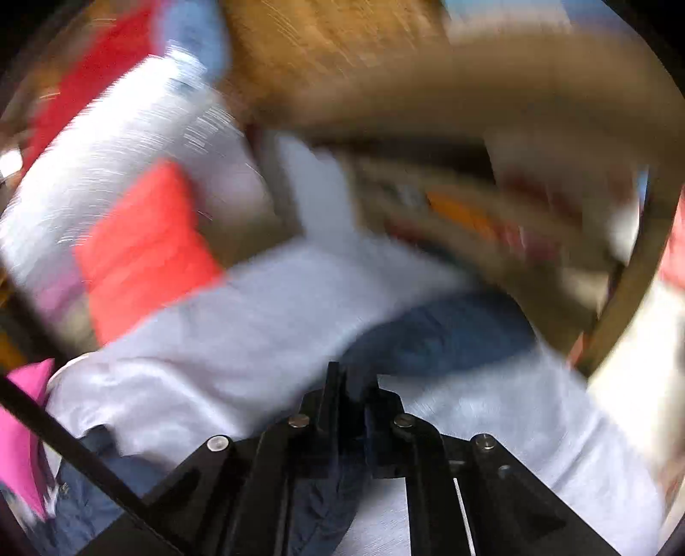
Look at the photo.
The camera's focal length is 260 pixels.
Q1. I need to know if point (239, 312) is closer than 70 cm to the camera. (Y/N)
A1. Y

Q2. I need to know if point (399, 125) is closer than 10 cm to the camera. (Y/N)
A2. N

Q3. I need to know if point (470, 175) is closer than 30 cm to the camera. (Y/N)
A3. N

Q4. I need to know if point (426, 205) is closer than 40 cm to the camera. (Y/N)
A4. N

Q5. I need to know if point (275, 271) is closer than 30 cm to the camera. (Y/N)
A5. N

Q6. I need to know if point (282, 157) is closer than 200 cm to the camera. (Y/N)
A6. Y

